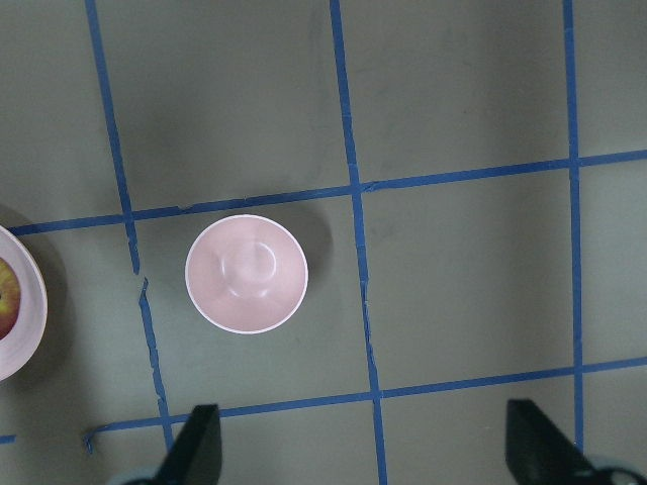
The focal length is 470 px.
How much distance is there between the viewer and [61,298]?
509 mm

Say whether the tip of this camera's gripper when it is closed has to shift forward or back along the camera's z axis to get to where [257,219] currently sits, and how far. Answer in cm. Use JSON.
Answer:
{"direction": "forward", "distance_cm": 32.0}

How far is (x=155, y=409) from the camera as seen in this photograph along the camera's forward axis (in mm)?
532

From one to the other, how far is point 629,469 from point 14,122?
0.793 m

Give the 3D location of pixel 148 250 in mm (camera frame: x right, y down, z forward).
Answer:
(-190, 6, 506)

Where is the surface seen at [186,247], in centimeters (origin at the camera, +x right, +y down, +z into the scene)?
(-14.9, 0.3, 50.8)

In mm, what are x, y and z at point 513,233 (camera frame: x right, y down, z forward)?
(205, -11, 510)

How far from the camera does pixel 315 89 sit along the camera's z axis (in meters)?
0.483

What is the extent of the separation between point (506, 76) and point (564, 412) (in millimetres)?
386

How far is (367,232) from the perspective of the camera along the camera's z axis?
1.667ft

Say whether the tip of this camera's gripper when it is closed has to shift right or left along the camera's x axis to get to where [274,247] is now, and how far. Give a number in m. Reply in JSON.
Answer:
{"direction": "left", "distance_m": 0.066}

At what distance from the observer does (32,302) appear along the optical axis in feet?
1.641

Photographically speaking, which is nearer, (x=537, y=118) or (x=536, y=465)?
(x=536, y=465)

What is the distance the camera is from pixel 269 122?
19.20 inches

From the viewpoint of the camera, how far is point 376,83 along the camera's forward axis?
0.484m

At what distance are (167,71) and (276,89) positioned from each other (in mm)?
112

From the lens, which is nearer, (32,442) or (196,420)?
(196,420)

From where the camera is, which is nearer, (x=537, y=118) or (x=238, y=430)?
(x=537, y=118)

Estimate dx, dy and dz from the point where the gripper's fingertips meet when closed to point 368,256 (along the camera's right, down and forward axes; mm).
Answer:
(35, -45, 352)

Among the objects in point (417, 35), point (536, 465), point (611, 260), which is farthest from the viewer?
point (611, 260)

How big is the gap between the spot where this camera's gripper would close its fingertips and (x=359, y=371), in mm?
382

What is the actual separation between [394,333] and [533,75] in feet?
1.021

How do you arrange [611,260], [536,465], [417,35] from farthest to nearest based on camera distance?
[611,260] > [417,35] > [536,465]

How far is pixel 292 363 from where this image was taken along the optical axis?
20.85 inches

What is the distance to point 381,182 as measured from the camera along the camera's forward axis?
19.67 inches

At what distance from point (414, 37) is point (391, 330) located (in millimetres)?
311

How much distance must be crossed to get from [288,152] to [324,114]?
0.175 ft
